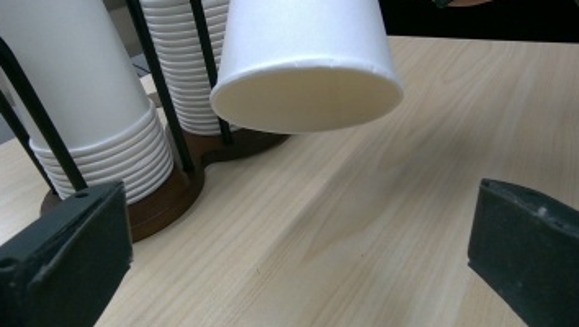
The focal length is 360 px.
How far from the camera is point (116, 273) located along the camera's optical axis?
7.8 centimetres

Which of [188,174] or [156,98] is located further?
[156,98]

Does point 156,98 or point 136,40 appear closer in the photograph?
point 156,98

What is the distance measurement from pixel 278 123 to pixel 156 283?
0.101 meters

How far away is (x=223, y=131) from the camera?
0.250 meters

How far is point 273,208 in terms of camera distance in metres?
0.213

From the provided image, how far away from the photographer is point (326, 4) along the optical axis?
126 millimetres

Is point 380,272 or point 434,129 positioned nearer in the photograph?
point 380,272

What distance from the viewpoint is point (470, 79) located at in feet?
1.084

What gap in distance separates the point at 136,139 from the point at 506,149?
23.3cm

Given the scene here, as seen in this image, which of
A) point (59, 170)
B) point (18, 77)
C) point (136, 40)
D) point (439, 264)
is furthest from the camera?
point (136, 40)

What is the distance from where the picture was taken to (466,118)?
0.905 ft

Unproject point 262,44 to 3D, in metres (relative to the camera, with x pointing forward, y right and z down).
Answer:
(0.123, -0.009, -0.041)

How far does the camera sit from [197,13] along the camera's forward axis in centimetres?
20.3

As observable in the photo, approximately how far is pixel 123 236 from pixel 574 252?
0.091m

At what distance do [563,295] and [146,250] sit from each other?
7.26 inches

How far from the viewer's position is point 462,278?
0.531ft

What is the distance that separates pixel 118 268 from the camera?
79mm

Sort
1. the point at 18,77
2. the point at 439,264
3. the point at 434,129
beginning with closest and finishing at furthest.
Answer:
the point at 18,77 → the point at 439,264 → the point at 434,129

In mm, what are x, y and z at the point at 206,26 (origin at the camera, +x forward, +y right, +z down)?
(210, -49, -82)

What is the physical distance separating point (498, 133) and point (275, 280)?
191 mm

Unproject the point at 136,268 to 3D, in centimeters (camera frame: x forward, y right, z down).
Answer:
(18.4, -8.2, 5.6)

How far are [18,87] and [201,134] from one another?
0.446 feet
